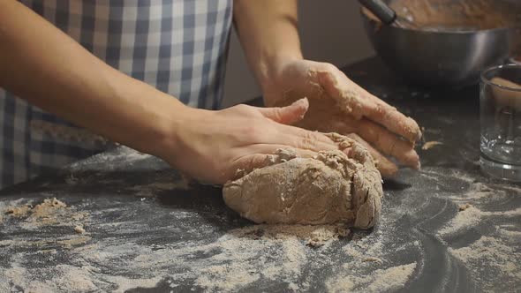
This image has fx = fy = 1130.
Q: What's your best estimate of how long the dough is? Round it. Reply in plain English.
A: It's about 15 cm long.
